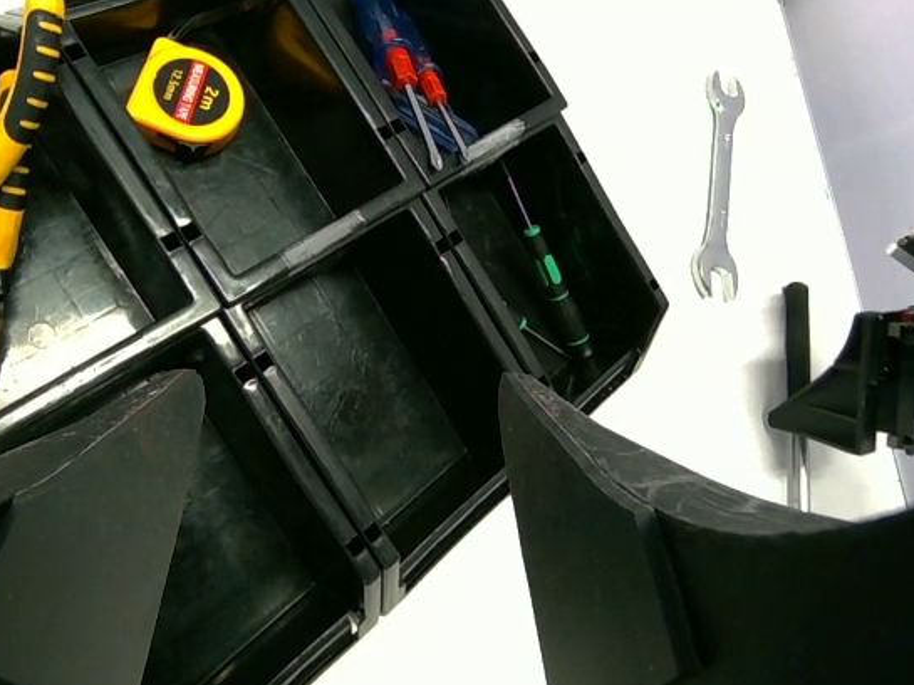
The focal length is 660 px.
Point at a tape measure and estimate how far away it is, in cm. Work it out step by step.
Pixel: (188, 98)
Endpoints: (138, 80), (240, 123)
Size in pixels = √((240 − 138)² + (123 − 80)²) = 111 px
Physical size ≈ 5.6 cm
Distance = focal length × physical size ÷ size in pixels = 660 × 5.6 ÷ 111 = 33.3 cm
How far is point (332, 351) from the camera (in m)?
0.38
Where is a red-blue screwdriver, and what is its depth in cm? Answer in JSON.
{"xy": [374, 5], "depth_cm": 39.8}
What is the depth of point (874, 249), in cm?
65.8
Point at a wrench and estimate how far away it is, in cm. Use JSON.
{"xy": [710, 261], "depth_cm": 54.6}
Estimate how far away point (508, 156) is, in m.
0.42
